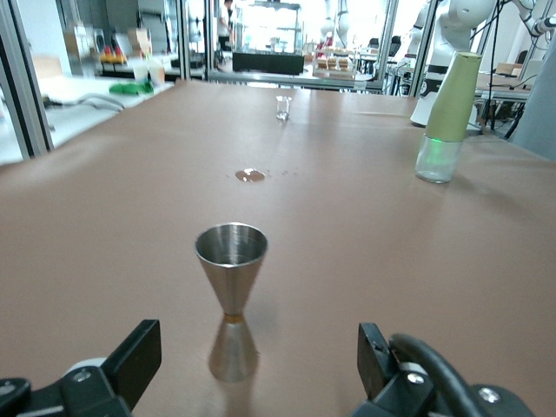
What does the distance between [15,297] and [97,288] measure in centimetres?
7.1

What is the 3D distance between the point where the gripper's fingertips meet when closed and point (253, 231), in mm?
86

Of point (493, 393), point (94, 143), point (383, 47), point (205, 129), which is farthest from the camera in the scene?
point (383, 47)

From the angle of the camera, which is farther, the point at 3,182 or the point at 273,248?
the point at 3,182

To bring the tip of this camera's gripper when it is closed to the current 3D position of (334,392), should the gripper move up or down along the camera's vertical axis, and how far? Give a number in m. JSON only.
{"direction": "down", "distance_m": 0.075}

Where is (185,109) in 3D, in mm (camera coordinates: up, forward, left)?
(342, 1113, 316)

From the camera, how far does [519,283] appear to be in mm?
389

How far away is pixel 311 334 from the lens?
0.999 feet

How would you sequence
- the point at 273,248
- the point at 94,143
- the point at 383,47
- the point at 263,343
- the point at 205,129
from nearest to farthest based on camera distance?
the point at 263,343 < the point at 273,248 < the point at 94,143 < the point at 205,129 < the point at 383,47

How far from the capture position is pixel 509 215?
0.549 metres

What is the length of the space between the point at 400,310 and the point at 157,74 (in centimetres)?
158.0

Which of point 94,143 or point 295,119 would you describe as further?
point 295,119

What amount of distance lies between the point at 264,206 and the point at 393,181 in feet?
0.923

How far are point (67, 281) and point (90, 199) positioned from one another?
0.196m

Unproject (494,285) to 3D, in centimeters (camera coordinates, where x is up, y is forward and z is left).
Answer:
(-8.4, 38.5, -24.7)

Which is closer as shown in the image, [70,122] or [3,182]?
[3,182]

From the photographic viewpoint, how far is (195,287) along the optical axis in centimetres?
34.9

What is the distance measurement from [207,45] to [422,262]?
7.284ft

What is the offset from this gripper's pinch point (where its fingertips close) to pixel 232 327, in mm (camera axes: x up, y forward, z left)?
(-23, 84, 25)

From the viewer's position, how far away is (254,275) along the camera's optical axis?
0.719ft

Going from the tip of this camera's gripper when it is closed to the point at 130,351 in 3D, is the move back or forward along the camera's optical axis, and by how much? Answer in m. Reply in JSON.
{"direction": "back", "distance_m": 0.043}

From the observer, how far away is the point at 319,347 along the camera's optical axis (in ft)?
0.961

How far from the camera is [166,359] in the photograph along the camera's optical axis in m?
0.272

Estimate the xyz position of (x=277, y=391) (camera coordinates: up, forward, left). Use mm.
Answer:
(-135, 253, 2)

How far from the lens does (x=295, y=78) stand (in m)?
2.249

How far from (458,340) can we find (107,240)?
0.401 m

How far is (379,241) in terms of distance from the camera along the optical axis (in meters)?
0.455
